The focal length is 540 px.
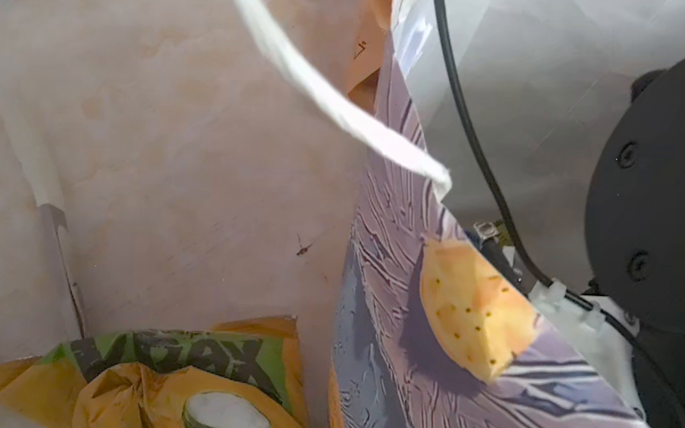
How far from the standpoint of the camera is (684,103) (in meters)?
0.112

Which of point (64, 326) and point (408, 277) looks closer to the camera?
point (408, 277)

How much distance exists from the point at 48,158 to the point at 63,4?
0.452 feet

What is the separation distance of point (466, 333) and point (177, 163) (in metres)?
0.339

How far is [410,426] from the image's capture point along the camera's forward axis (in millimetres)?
142

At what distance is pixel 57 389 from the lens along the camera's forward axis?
10.88 inches

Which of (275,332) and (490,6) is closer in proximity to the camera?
(490,6)

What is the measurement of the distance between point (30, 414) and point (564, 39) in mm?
299

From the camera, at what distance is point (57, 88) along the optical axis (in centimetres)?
43.8

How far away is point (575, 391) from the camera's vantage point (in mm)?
88

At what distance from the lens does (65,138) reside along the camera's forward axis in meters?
0.419

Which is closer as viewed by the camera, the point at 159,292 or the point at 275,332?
the point at 275,332

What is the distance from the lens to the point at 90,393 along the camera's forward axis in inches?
10.12

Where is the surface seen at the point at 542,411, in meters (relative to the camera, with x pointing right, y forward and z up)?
(0.038, 0.094, -0.035)

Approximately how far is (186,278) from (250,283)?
41mm

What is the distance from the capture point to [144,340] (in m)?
0.290

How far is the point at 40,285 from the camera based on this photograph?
1.218 ft

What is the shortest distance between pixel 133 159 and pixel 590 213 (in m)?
0.355

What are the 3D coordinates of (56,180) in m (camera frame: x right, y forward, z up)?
(-0.185, 0.398, 0.019)

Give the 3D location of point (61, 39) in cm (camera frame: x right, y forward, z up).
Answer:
(-20.5, 45.8, 12.0)

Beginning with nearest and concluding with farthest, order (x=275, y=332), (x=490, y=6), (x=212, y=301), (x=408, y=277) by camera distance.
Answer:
(x=408, y=277)
(x=490, y=6)
(x=275, y=332)
(x=212, y=301)

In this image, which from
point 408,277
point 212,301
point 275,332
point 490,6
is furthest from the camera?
point 212,301

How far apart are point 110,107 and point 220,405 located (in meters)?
0.252
